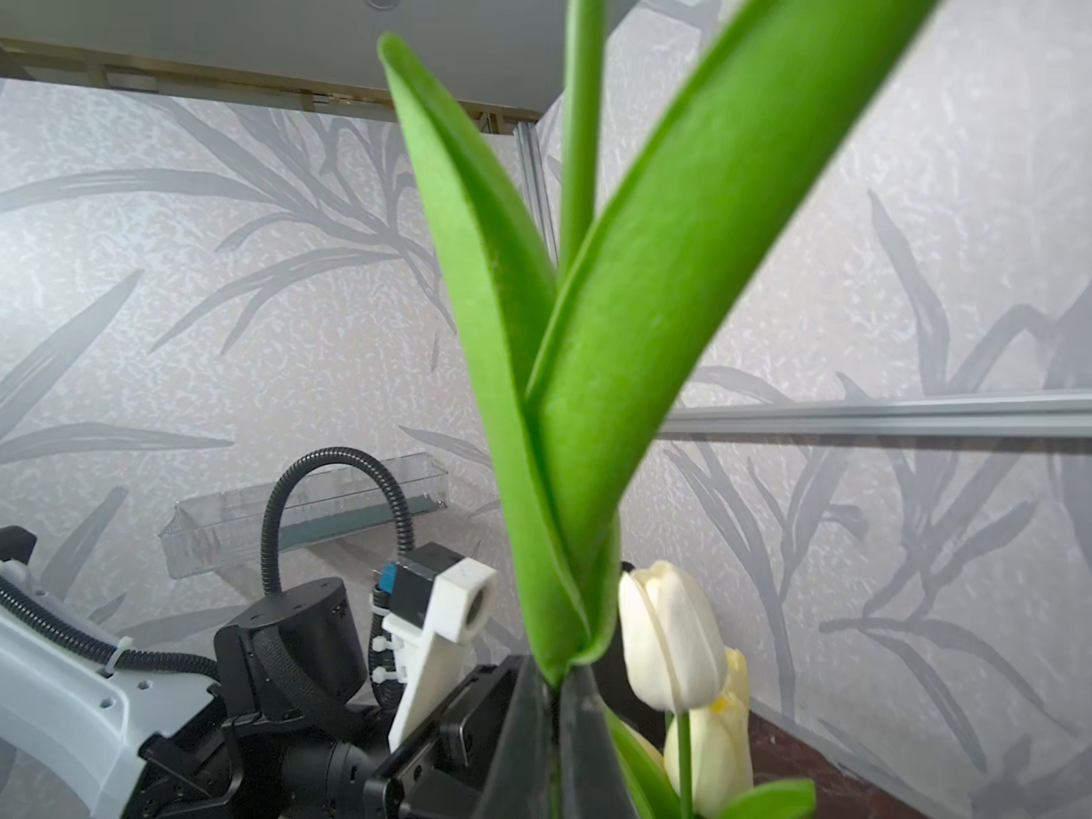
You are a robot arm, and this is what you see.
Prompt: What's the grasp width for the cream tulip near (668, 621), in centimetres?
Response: About 3 centimetres.

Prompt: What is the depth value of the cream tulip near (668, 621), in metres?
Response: About 0.15 metres.

